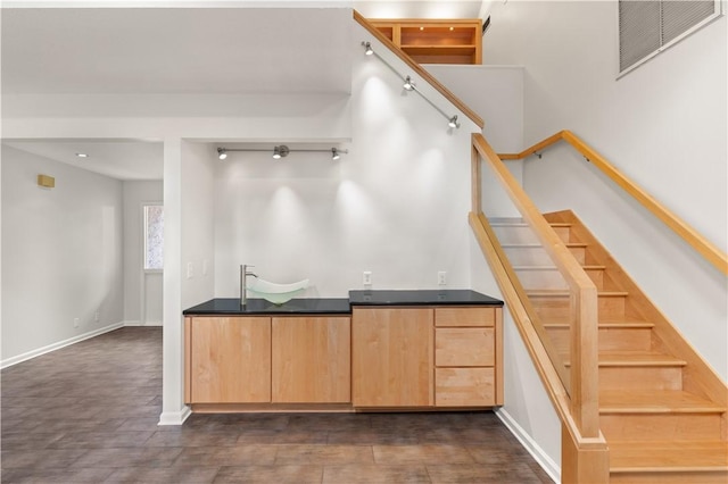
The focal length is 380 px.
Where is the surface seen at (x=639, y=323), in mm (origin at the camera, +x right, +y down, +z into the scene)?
(1951, 575, 2662)

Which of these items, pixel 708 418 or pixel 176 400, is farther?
pixel 176 400

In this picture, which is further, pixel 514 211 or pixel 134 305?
pixel 134 305

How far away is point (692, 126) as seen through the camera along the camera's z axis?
2373 millimetres

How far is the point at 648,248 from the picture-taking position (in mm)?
2697

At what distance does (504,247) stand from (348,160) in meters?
1.72

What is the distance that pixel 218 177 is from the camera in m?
3.79

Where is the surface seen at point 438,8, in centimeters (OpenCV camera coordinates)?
(128, -401, 645)

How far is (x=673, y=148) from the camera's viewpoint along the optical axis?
251 centimetres

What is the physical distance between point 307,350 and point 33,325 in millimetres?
4098

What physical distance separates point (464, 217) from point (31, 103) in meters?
3.87

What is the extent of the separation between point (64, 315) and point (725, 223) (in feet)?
23.4

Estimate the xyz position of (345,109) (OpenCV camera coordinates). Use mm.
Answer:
(-158, -1116, 3170)

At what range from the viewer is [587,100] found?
341 centimetres

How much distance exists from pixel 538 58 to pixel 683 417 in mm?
3643

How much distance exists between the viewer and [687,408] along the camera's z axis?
6.98ft

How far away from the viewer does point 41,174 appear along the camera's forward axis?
16.1 ft

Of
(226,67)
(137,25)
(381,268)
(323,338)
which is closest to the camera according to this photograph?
(137,25)

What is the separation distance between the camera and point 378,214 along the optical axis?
3.81m

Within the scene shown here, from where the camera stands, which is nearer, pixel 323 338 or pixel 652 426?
pixel 652 426

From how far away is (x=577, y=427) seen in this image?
1.95m

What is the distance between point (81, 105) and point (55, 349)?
3.81 m

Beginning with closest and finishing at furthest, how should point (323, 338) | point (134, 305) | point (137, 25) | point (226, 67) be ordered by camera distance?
point (137, 25)
point (226, 67)
point (323, 338)
point (134, 305)
